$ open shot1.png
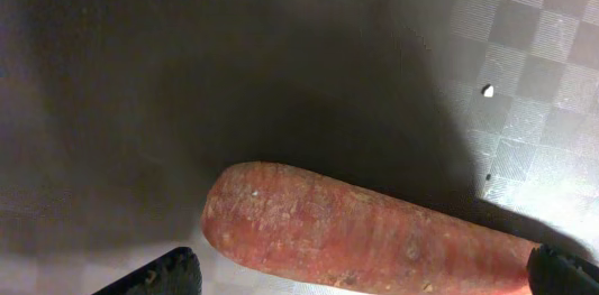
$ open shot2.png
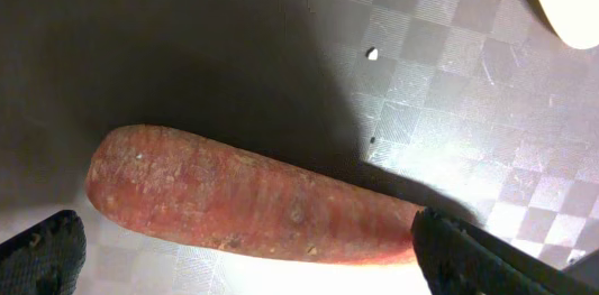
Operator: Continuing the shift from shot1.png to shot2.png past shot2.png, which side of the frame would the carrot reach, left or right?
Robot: left
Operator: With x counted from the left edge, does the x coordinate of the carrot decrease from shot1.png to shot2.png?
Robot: yes
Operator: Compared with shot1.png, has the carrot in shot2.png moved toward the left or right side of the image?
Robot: left
